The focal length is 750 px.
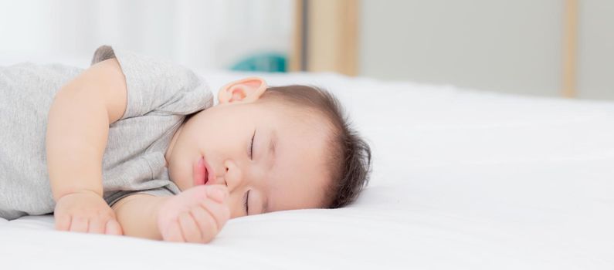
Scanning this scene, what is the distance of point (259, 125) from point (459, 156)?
1.45ft

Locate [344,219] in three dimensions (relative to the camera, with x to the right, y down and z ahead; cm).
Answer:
(4, 10, 85)

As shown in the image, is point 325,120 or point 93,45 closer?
point 325,120

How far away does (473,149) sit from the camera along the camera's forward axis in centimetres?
138

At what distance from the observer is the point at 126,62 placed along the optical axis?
1099 millimetres

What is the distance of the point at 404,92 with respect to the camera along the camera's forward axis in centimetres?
191

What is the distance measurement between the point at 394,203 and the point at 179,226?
390mm

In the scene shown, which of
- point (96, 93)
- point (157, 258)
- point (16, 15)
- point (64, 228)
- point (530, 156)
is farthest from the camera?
point (16, 15)

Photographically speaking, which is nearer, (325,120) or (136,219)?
(136,219)

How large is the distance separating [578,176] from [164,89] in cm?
66

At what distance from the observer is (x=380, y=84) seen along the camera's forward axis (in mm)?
2041

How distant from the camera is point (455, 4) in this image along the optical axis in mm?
3445

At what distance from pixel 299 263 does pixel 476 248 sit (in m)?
0.21

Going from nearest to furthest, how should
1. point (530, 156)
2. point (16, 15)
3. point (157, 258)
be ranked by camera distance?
1. point (157, 258)
2. point (530, 156)
3. point (16, 15)

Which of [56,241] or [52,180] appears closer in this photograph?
[56,241]

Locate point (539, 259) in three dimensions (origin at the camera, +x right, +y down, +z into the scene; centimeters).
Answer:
(24, 13, 77)

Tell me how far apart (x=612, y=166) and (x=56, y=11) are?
97.2 inches

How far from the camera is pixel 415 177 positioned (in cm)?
122

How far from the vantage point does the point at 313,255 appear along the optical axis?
2.31 feet

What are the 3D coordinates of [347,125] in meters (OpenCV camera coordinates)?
(0.06, -0.02, 1.17)

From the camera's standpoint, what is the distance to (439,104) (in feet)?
5.84

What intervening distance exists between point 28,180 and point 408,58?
9.03ft

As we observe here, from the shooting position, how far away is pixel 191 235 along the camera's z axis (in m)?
0.74
